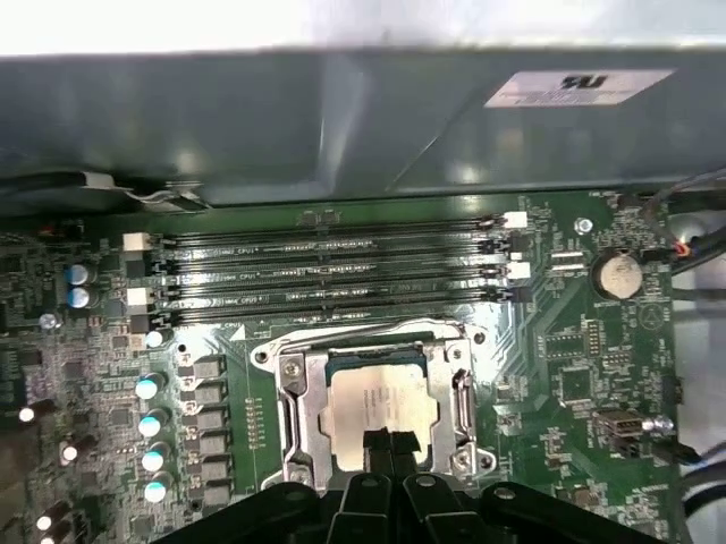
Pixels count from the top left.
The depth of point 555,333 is 20.5 cm.
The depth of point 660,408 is 21.1 cm.
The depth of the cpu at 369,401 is 18.7 cm.
